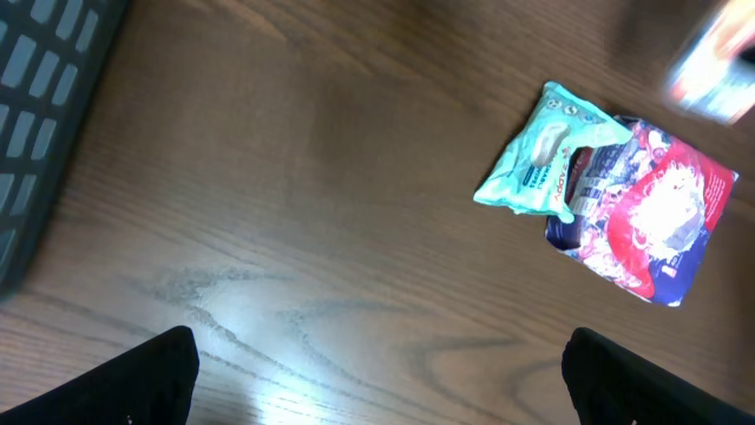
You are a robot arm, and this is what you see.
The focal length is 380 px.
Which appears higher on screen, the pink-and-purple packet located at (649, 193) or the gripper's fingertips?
the pink-and-purple packet located at (649, 193)
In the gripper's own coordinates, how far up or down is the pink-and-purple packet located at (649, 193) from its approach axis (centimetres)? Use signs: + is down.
4.9
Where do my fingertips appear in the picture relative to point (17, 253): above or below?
below
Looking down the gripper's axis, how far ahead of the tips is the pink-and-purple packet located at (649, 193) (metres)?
0.215
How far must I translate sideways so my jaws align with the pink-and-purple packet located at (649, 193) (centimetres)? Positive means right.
22.0
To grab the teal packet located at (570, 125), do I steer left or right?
right
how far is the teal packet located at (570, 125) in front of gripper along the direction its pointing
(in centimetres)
24.7
